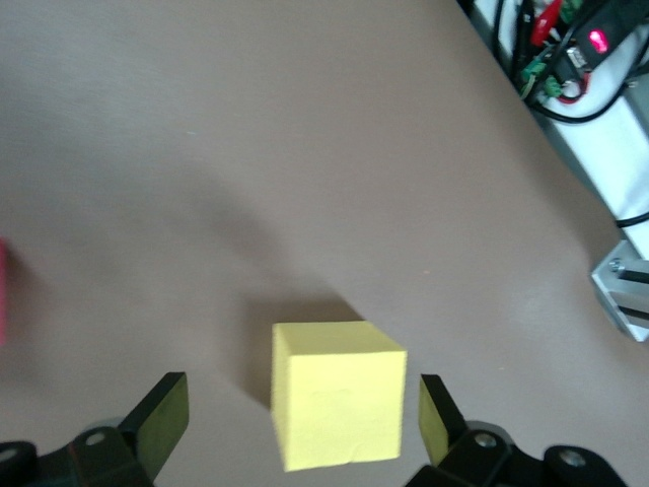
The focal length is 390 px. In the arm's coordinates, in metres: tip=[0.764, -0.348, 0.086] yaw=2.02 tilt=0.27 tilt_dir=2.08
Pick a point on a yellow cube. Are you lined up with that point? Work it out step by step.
Yellow cube: at (336, 407)
Spot straight below the gripper: (291, 371)
Gap right in the image ≈ 0.023 m
Gap up in the image ≈ -0.022 m
Image right, in the arm's axes = (cos(yaw), sin(yaw)) = (cos(2.02), sin(2.02)) = (-0.434, 0.901)
Image up, in the arm's axes = (-sin(yaw), cos(yaw)) = (-0.901, -0.434)
Move = gap right × image right + gap up × image up = 0.023 × (-0.434, 0.901) + (-0.022) × (-0.901, -0.434) = (0.010, 0.030) m
New position = tip + move = (0.764, -0.348) + (0.010, 0.030) = (0.774, -0.318) m
Length of the move = √(0.010² + 0.030²) = 0.032 m
Lined up (within 0.02 m)? 0.032 ≥ 0.02, so no
